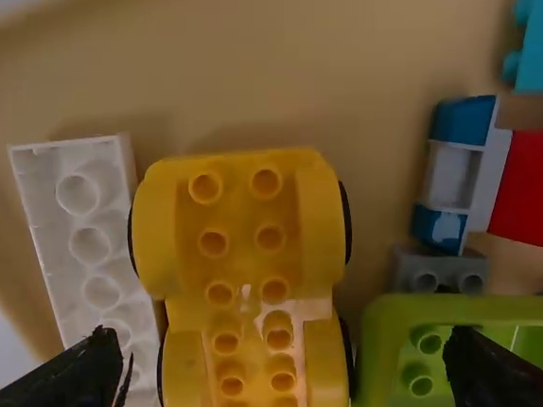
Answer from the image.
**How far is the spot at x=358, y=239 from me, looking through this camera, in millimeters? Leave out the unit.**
131

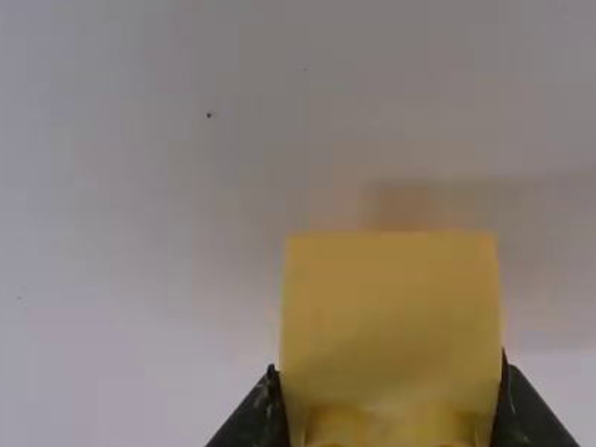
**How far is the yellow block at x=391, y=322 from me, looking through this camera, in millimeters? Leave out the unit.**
84

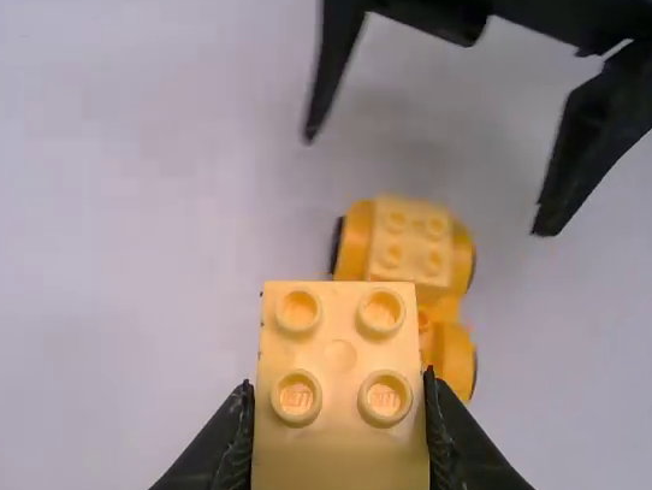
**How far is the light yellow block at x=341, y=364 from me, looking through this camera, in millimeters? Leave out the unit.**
90

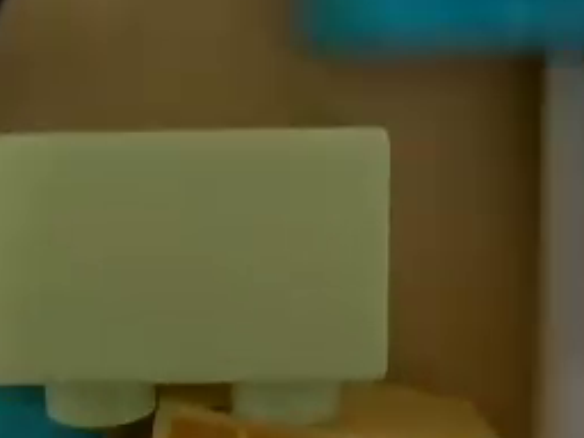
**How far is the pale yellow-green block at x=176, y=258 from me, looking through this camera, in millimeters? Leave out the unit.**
68

